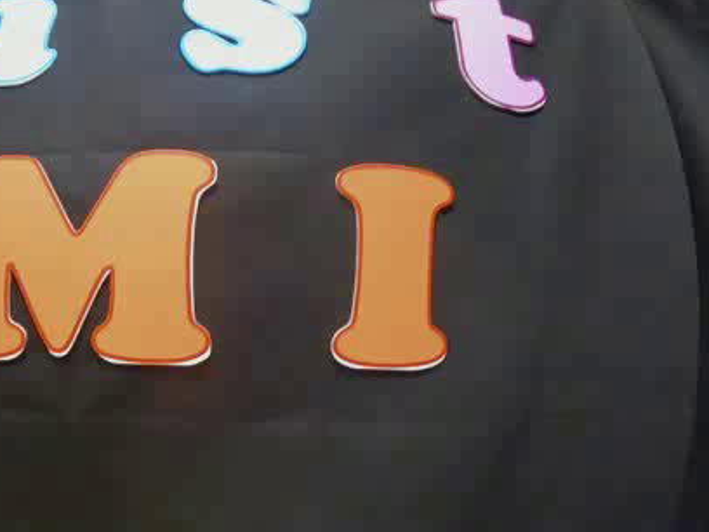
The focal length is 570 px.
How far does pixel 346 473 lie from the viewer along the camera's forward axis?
704mm

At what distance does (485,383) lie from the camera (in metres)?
0.78

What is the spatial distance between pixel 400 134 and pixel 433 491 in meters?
0.58

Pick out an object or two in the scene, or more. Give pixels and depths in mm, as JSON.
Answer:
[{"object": "black cloth wall", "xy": [192, 472], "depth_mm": 656}]

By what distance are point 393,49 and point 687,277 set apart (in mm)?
629

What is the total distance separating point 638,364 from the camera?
2.725 feet

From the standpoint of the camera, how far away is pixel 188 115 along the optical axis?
743 millimetres

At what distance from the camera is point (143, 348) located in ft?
2.19

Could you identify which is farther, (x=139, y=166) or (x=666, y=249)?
(x=666, y=249)

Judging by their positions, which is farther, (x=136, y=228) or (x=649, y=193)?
(x=649, y=193)

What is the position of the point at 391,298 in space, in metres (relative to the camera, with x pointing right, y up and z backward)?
(0.050, -0.048, -0.765)

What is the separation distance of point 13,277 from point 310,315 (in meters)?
0.40

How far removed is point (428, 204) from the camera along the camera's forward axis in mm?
803

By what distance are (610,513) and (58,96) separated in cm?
110.0

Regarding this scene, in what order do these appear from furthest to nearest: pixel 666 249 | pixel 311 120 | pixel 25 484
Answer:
pixel 666 249, pixel 311 120, pixel 25 484

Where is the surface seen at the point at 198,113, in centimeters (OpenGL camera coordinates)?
(-20.1, 24.9, -74.7)

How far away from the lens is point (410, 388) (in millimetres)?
751

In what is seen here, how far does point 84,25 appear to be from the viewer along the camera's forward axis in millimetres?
741
